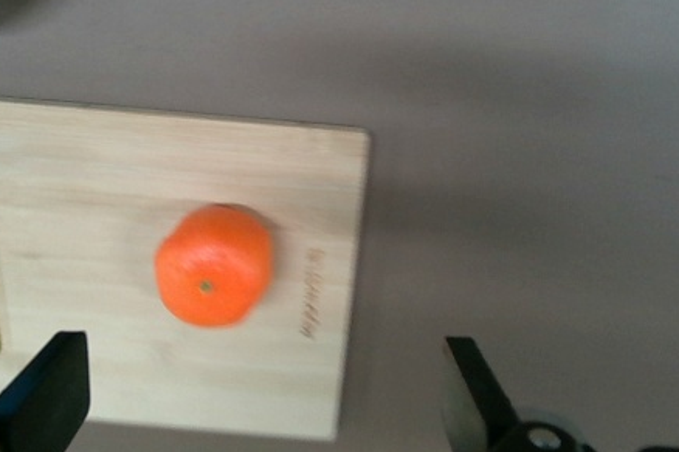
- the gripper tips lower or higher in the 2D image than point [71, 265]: Lower.
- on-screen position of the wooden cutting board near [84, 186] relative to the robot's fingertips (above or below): Above.
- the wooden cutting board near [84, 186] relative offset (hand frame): 137 mm left, then 12 mm up, then 238 mm forward.
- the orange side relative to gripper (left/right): Left.
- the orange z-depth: 355 mm.
